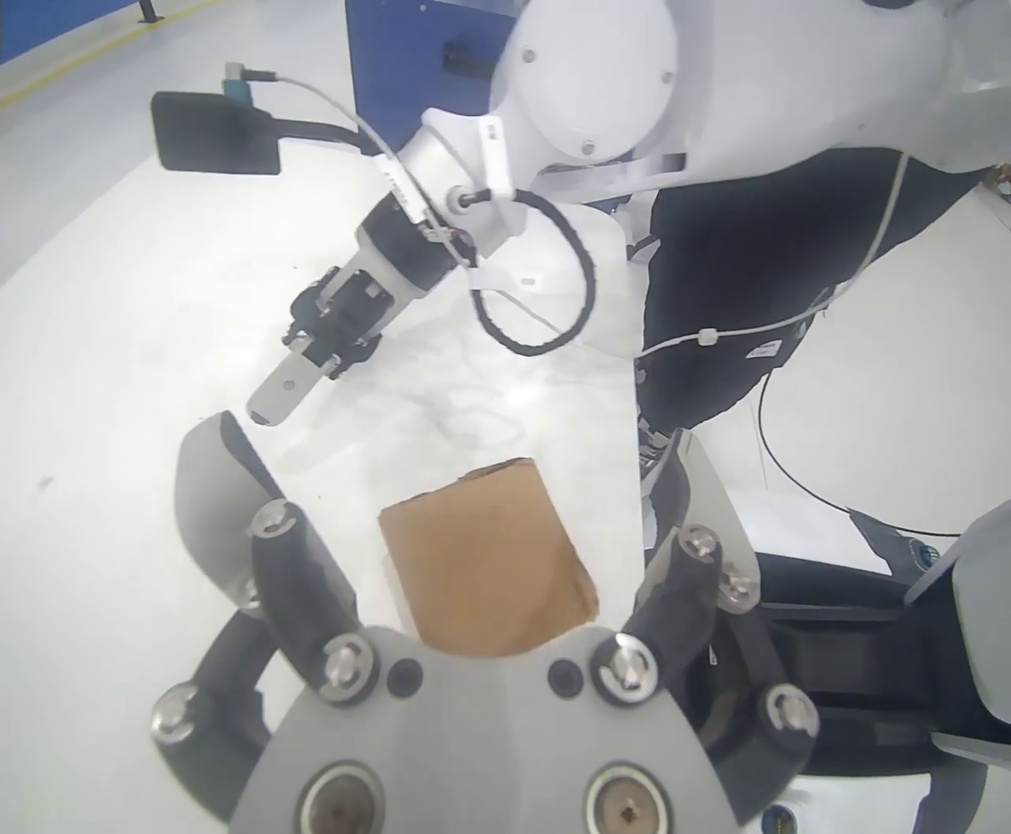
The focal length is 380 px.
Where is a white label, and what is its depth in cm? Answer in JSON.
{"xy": [405, 192], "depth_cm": 18.2}
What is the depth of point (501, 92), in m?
0.168
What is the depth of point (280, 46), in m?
2.224
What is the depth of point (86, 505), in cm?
23.3
